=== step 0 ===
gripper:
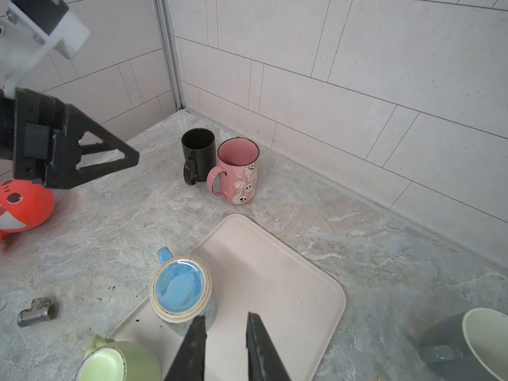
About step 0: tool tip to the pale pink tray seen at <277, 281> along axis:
234 millimetres
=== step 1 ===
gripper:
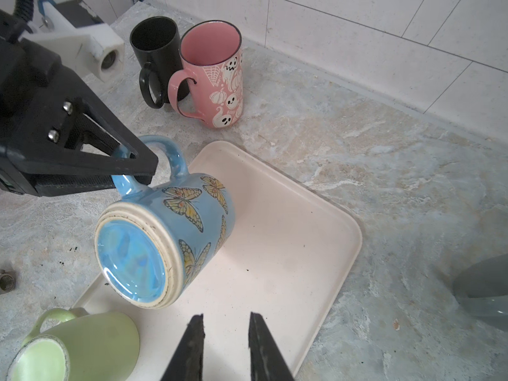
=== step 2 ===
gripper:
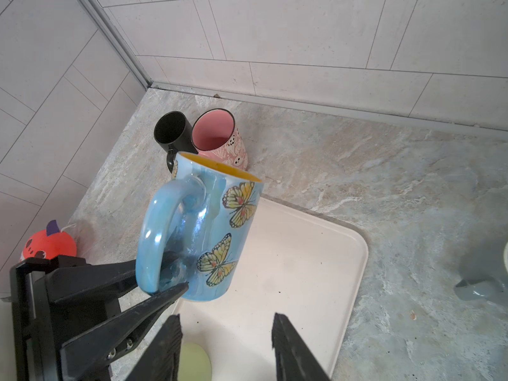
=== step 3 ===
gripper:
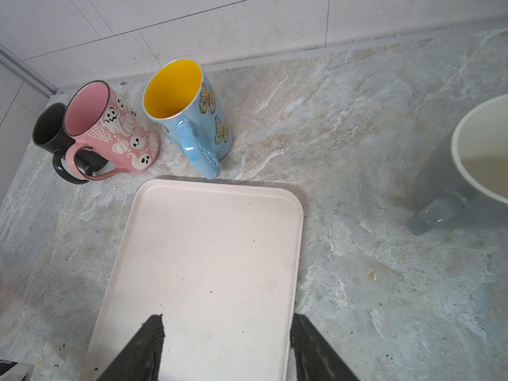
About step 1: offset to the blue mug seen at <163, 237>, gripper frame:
40 millimetres left / 6 millimetres up / 56 millimetres forward
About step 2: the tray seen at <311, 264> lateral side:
right
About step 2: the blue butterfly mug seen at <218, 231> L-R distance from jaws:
4 millimetres left
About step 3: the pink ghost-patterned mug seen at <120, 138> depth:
316 millimetres
